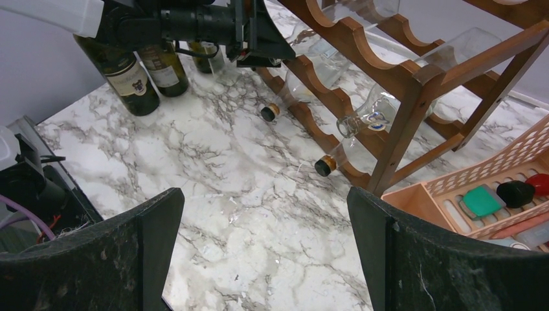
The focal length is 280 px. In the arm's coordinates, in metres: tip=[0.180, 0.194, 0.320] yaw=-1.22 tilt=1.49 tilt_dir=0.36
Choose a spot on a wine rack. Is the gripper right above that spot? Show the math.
Wine rack: pixel (416, 83)
Spot straight below the gripper: (288, 295)
Gap right in the image ≈ 0.129 m
Gap up in the image ≈ 0.128 m
Image right, in the arm's axes = (cos(yaw), sin(yaw)) = (cos(-1.22), sin(-1.22)) = (0.344, -0.939)
Image up, in the arm's axes = (-sin(yaw), cos(yaw)) = (0.939, 0.344)
Move = gap right * image right + gap up * image up = 0.129 * (0.344, -0.939) + 0.128 * (0.939, 0.344) = (0.165, -0.077) m
Target = tip + move = (0.180, 0.194) + (0.165, -0.077) = (0.345, 0.117) m
Distance to move = sqrt(0.165^2 + (-0.077)^2) = 0.182 m
Lined up (within 0.02 m)? 0.182 >= 0.02, so no
